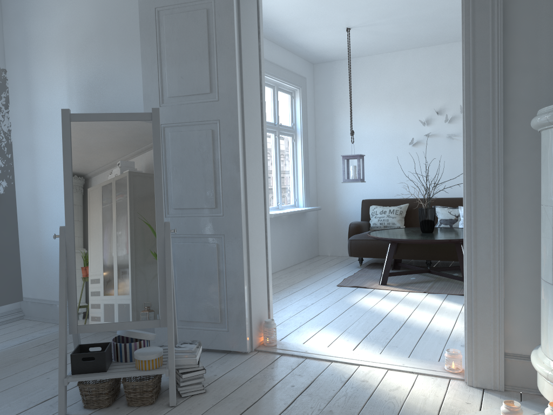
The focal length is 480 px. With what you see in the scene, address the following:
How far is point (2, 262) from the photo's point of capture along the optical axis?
3.46m

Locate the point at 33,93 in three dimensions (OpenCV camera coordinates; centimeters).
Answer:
(-198, -100, 390)

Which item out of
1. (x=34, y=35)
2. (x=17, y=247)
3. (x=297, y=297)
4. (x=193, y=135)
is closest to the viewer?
(x=193, y=135)

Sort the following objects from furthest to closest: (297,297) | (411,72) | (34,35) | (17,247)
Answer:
(411,72) > (297,297) > (34,35) > (17,247)

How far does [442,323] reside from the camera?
3560mm

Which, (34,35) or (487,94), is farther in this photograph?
(34,35)

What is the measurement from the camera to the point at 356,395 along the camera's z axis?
2.41 meters

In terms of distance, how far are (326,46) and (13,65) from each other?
12.0ft

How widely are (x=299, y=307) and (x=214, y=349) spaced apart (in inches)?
48.9

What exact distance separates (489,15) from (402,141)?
4242mm

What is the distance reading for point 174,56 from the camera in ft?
9.98

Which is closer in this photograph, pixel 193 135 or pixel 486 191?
pixel 486 191

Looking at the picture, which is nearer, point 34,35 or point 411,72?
point 34,35

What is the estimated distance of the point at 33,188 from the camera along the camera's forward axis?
398cm

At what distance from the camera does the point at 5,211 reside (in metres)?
3.48

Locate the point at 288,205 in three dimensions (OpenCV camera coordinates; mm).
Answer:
(154, -142, 6360)

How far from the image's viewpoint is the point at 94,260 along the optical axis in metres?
2.44

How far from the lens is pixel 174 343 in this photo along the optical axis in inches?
105

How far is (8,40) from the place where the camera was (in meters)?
3.99

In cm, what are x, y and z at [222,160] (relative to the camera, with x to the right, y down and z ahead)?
(-34, -35, 299)

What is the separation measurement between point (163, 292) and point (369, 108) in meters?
4.96

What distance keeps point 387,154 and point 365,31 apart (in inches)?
68.2

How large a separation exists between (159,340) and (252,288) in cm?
74
